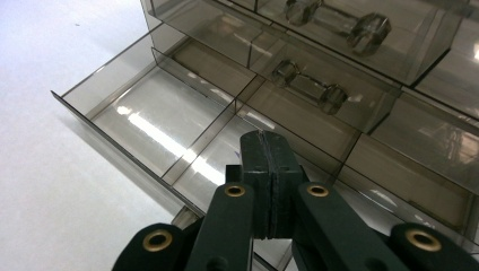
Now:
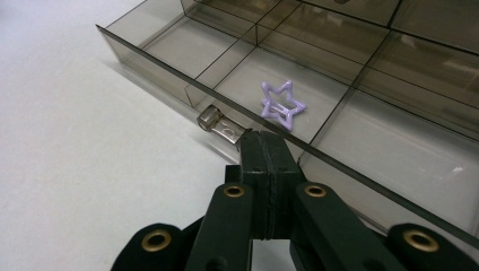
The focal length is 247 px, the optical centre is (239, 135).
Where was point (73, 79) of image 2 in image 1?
[22, 141]
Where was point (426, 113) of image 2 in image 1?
[394, 206]
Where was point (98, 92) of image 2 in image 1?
[55, 161]
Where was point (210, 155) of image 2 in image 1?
hidden
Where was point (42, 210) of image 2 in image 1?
out of view
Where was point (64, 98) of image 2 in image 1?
[10, 169]
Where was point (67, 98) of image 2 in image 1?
[13, 169]
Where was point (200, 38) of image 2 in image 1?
[174, 96]
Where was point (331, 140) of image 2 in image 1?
hidden
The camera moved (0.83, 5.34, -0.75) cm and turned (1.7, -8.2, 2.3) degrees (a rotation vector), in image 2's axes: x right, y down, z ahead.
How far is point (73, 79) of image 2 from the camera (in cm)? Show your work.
In image 1: (22, 141)
Lens distortion: small
Corrected for the turn = (22, 141) rotated by (-1.7, 8.2, -2.3) degrees = (78, 155)
Shift in y = 155 - 79 = 76 px
Pixels from centre = 155 - 135 = 20 px
Depth = (focal length * move down - pixels from centre * move ahead) / shift = (247 * 5.34 - 20 * (-0.75)) / 76 = (1318.98 - (-15)) / 76 = 1333.98 / 76 = 17.6 cm
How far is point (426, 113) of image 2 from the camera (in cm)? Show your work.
In image 1: (394, 206)
Lens distortion: small
Corrected for the turn = (394, 206) rotated by (-1.7, 8.2, -2.3) degrees = (454, 215)
Shift in y = 215 - 113 = 102 px
Pixels from centre = 215 - 135 = 80 px
Depth = (focal length * move down - pixels from centre * move ahead) / shift = (247 * 5.34 - 80 * (-0.75)) / 102 = (1318.98 - (-60)) / 102 = 1378.98 / 102 = 13.5 cm
